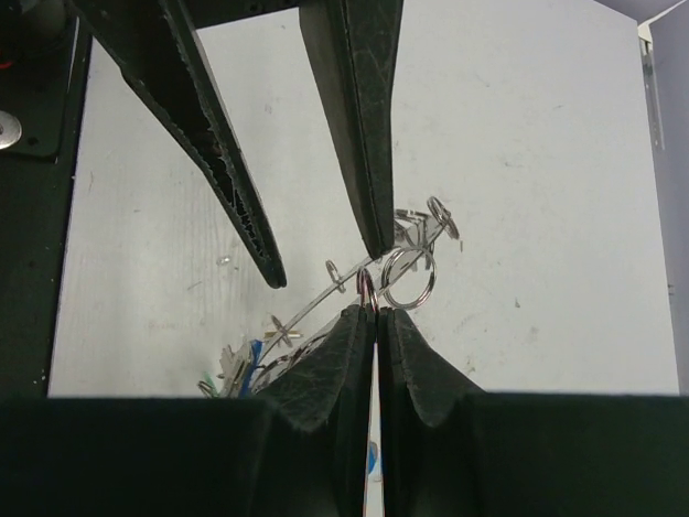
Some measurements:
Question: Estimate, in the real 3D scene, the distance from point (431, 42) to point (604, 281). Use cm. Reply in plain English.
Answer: The direct distance between point (431, 42) and point (604, 281) works out to 35.7 centimeters.

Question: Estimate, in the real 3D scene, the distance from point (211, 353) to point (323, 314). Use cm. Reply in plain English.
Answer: The direct distance between point (211, 353) and point (323, 314) works out to 9.7 centimeters.

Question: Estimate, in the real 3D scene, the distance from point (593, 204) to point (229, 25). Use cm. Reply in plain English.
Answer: The direct distance between point (593, 204) and point (229, 25) works out to 47.2 centimeters.

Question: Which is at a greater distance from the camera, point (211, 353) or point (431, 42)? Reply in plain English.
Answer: Of point (211, 353) and point (431, 42), the camera is farther from point (431, 42).

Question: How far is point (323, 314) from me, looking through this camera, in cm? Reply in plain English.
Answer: Relative to the camera, point (323, 314) sits at a depth of 41.9 centimeters.

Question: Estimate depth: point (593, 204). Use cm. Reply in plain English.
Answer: The photo places point (593, 204) at a depth of 59.0 centimeters.

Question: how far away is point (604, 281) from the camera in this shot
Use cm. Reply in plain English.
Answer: Seen from the camera, point (604, 281) lies at a depth of 57.4 centimeters.

